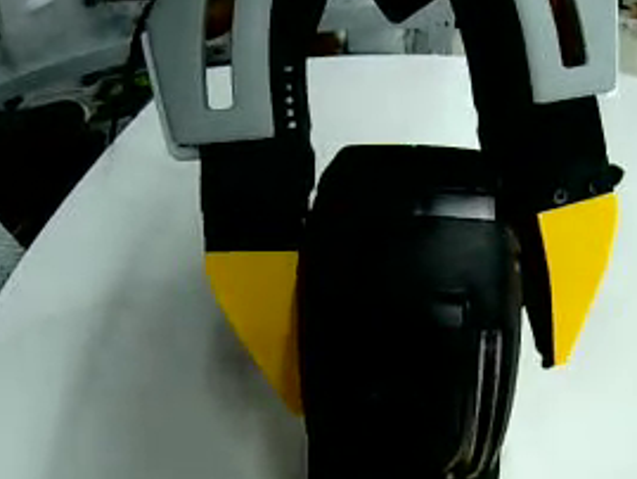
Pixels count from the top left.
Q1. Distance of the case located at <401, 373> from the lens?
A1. About 8.7 centimeters.

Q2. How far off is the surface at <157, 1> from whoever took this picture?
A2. About 9.4 centimeters.

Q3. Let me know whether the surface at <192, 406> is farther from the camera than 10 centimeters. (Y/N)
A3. Y.

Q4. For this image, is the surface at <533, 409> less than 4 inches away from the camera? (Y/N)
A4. N.

